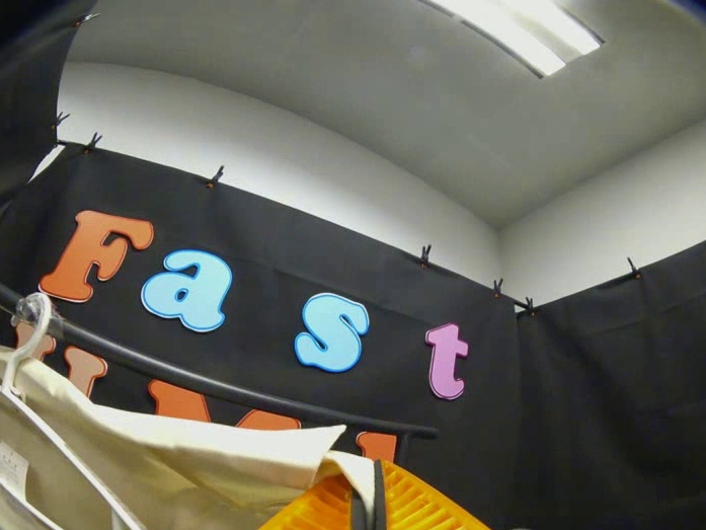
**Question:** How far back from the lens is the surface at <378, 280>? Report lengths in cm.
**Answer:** 102.6cm

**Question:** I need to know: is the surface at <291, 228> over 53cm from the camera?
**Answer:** yep

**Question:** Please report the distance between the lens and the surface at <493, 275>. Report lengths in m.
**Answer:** 2.105m

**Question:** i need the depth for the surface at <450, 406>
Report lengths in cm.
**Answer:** 89.3cm

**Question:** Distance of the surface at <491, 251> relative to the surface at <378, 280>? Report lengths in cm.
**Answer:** 154.9cm

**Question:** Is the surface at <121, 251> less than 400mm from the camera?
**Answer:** nope

